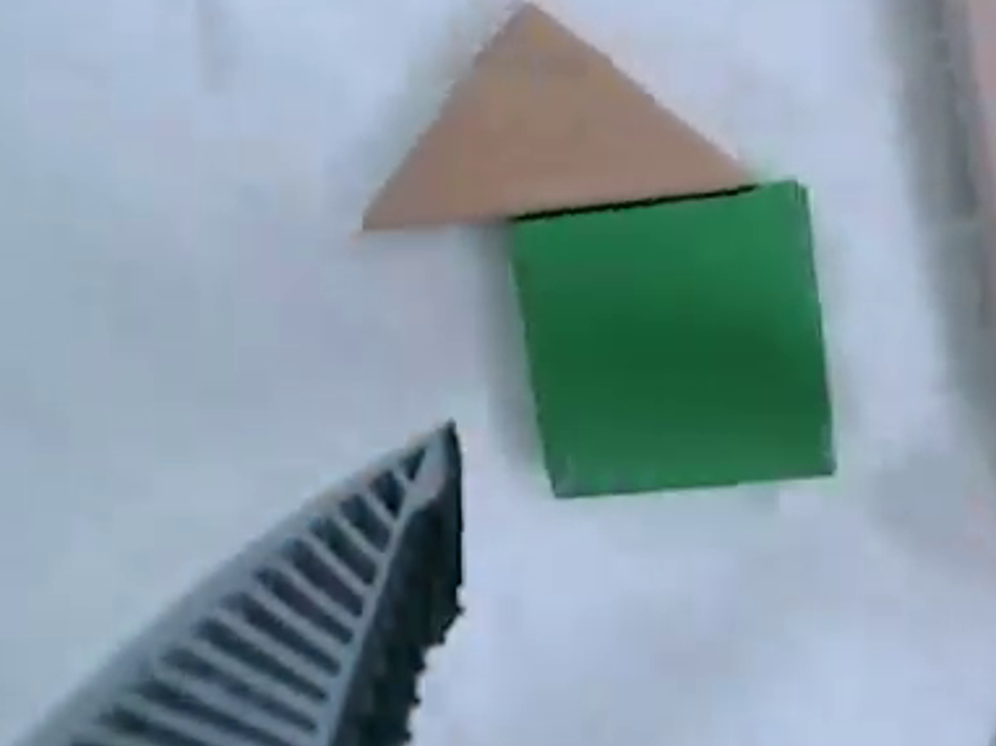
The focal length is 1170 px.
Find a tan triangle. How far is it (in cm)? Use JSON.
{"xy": [546, 129], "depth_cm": 14.0}
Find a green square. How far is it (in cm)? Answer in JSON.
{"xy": [676, 335], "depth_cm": 14.2}
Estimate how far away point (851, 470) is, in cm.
15.3
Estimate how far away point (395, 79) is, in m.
0.149
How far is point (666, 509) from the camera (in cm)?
15.6
